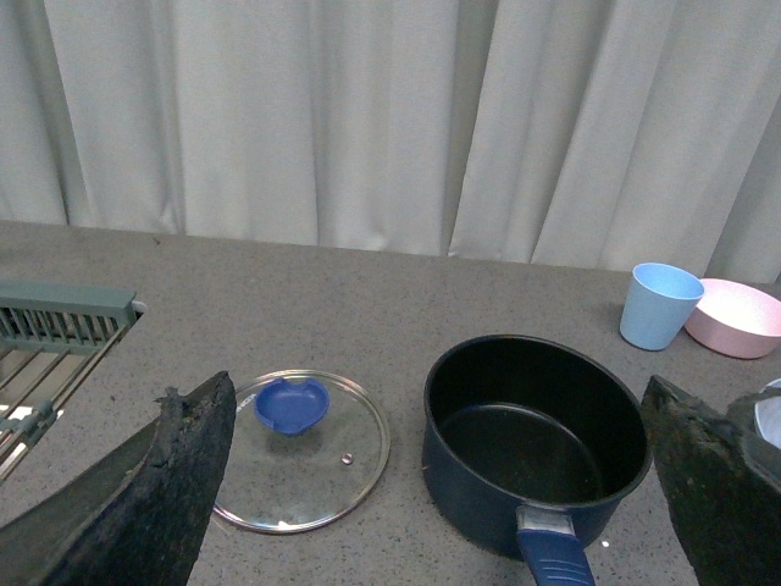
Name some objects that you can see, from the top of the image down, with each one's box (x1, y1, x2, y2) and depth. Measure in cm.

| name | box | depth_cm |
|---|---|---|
| light blue cup | [620, 262, 704, 350] | 52.5 |
| pink bowl | [685, 278, 781, 359] | 62.8 |
| green dish rack | [0, 280, 139, 482] | 62.3 |
| dark blue saucepan | [422, 336, 650, 586] | 43.2 |
| glass pot lid | [214, 370, 390, 534] | 42.2 |

